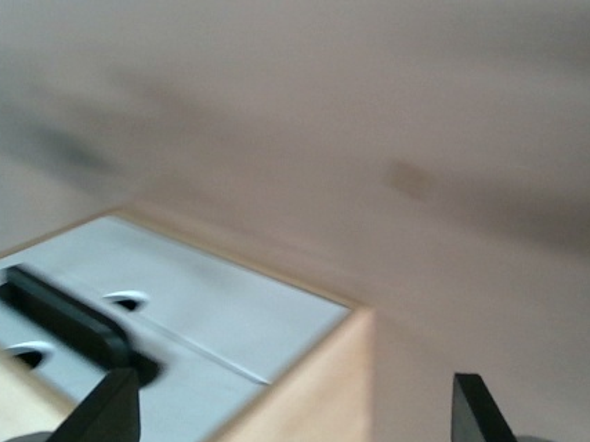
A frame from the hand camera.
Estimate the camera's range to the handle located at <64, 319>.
The camera sees the handle located at <64, 319> at a depth of 40.8 cm.

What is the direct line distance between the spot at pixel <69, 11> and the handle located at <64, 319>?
The estimated distance from the handle located at <64, 319> to the spot at pixel <69, 11> is 31.8 cm.

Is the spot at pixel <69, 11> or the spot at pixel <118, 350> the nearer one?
Of the two, the spot at pixel <69, 11> and the spot at pixel <118, 350>, the one nearest the camera is the spot at pixel <118, 350>.

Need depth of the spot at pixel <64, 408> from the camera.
Along the camera's viewing axis, the spot at pixel <64, 408> is 35.0 cm out.

